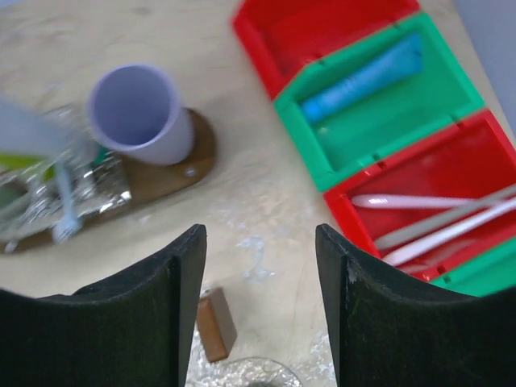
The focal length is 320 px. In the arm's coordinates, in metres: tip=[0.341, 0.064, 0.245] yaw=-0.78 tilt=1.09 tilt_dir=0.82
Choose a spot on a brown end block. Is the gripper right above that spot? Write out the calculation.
Brown end block: at (215, 326)
Going straight down, the gripper lands at: (275, 249)
Error right in the image ≈ -0.053 m
Error up in the image ≈ -0.073 m
Image right, in the arm's axes = (cos(yaw), sin(yaw)) = (cos(-0.78), sin(-0.78)) = (0.711, -0.703)
Image up, in the arm's axes = (-sin(yaw), cos(yaw)) = (0.703, 0.711)
Move = error right · image right + error up · image up = -0.053 · (0.711, -0.703) + (-0.073) · (0.703, 0.711) = (-0.089, -0.015) m
Target = tip + move = (0.341, 0.064) + (-0.089, -0.015) = (0.252, 0.049) m
Length of the move = √((-0.089)² + (-0.015)²) = 0.090 m
Lined up (within 0.02 m)? 0.090 ≥ 0.02, so no
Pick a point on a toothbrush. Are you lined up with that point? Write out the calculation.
Toothbrush: at (423, 245)
Going straight down, the gripper lands at: (275, 249)
Error right in the image ≈ 0.158 m
Error up in the image ≈ 0.001 m
Image right, in the arm's axes = (cos(yaw), sin(yaw)) = (cos(-0.78), sin(-0.78)) = (0.711, -0.703)
Image up, in the arm's axes = (-sin(yaw), cos(yaw)) = (0.703, 0.711)
Move = error right · image right + error up · image up = 0.158 · (0.711, -0.703) + 0.001 · (0.703, 0.711) = (0.113, -0.110) m
Target = tip + move = (0.341, 0.064) + (0.113, -0.110) = (0.454, -0.046) m
Length of the move = √(0.113² + (-0.110)²) = 0.158 m
Lined up (within 0.02 m)? 0.158 ≥ 0.02, so no
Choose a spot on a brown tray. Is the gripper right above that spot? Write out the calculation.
Brown tray: at (151, 181)
Going straight down, the gripper lands at: (275, 249)
Error right in the image ≈ -0.142 m
Error up in the image ≈ 0.076 m
Image right, in the arm's axes = (cos(yaw), sin(yaw)) = (cos(-0.78), sin(-0.78)) = (0.711, -0.703)
Image up, in the arm's axes = (-sin(yaw), cos(yaw)) = (0.703, 0.711)
Move = error right · image right + error up · image up = -0.142 · (0.711, -0.703) + 0.076 · (0.703, 0.711) = (-0.048, 0.154) m
Target = tip + move = (0.341, 0.064) + (-0.048, 0.154) = (0.293, 0.218) m
Length of the move = √((-0.048)² + 0.154²) = 0.161 m
Lined up (within 0.02 m)? 0.161 ≥ 0.02, so no
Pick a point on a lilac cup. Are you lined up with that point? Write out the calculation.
Lilac cup: at (139, 116)
Going straight down, the gripper lands at: (275, 249)
Error right in the image ≈ -0.136 m
Error up in the image ≈ 0.132 m
Image right, in the arm's axes = (cos(yaw), sin(yaw)) = (cos(-0.78), sin(-0.78)) = (0.711, -0.703)
Image up, in the arm's axes = (-sin(yaw), cos(yaw)) = (0.703, 0.711)
Move = error right · image right + error up · image up = -0.136 · (0.711, -0.703) + 0.132 · (0.703, 0.711) = (-0.004, 0.189) m
Target = tip + move = (0.341, 0.064) + (-0.004, 0.189) = (0.337, 0.253) m
Length of the move = √((-0.004)² + 0.189²) = 0.189 m
Lined up (within 0.02 m)? 0.189 ≥ 0.02, so no
